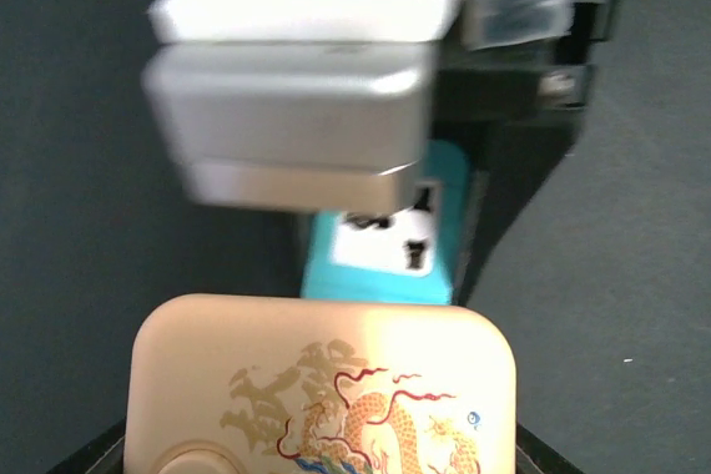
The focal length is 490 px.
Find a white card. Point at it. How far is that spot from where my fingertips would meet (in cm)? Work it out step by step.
Where the fingertips would meet: pixel (315, 436), depth ~ 9.6 cm
White card: pixel (396, 243), depth ~ 16.6 cm
Ahead = object depth - fingertip depth = 16.6 - 9.6 = 7.0 cm
Right of the fingertips ~ 2.8 cm
Down from the fingertips ~ -4.1 cm
Straight-line distance = sqrt(ahead**2 + right**2 + down**2) = sqrt(7.0**2 + 2.8**2 + (-4.1)**2) = 8.6 cm
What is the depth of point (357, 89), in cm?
6.4
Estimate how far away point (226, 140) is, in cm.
7.5
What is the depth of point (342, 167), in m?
0.073
